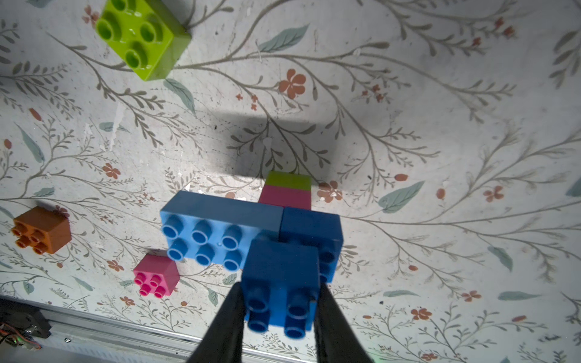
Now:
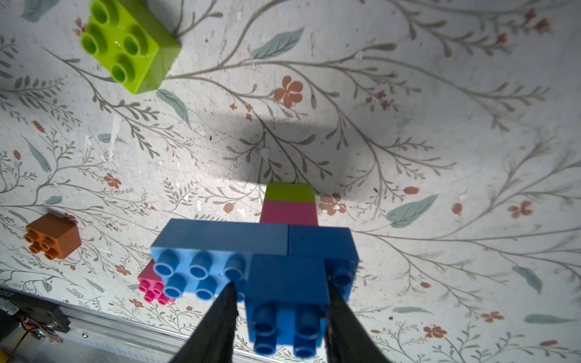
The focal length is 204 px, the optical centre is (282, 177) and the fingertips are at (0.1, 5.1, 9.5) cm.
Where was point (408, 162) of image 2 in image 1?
[399, 151]
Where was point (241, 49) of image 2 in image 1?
[249, 42]
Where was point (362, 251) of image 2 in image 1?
[356, 237]
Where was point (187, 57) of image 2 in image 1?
[197, 48]
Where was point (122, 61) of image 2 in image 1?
[136, 48]
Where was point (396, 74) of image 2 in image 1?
[389, 70]
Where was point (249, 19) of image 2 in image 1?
[258, 15]
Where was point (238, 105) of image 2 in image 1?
[244, 95]
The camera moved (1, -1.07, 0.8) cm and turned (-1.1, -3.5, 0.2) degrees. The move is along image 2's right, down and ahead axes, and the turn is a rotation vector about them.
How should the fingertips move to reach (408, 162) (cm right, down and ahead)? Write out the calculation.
Match in image 1: (399, 151)
Lens distortion: small
Without the rotation = (399, 151) rotated by (1.1, 3.5, -0.2) degrees = (416, 145)
Parallax in y = 145 - 162 = -17 px
Pixels from centre = 145 - 177 = -32 px
Depth = (focal length * move down - pixels from centre * move ahead) / parallax = (204 * (-1.07) - (-32) * 0.8) / (-17) = (-218.28 - (-25.6)) / (-17) = -192.68 / (-17) = 11.3 cm
Right of the camera = (x - centre x) * depth / focal length = (408 - 282) * 11.3 / 204 = 7.0 cm
Down from the camera = (y - centre y) * depth / focal length = (162 - 177) * 11.3 / 204 = -0.8 cm
From the fingertips = (right, down, depth) - fingertips = (7.0, -0.8, 11.3) - (0.1, 5.1, 9.5) = (6.9, -5.9, 1.8) cm
Between the fingers? no
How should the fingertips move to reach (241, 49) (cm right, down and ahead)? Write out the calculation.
Match in image 1: (249, 42)
Lens distortion: small
Without the rotation = (249, 42) rotated by (1.1, 3.5, -0.2) degrees = (261, 38)
Parallax in x = 261 - 241 = 20 px
Pixels from centre = 261 - 282 = -21 px
Depth = (focal length * move right - pixels from centre * move ahead) / parallax = (204 * 1 - (-21) * 0.8) / 20 = (204 - (-16.8)) / 20 = 220.8 / 20 = 11.0 cm
Right of the camera ~ -2.2 cm
Down from the camera ~ -6.4 cm
From the fingertips = (right, down, depth) - fingertips = (-2.2, -6.4, 11.0) - (0.1, 5.1, 9.5) = (-2.3, -11.5, 1.5) cm
Between the fingers? no
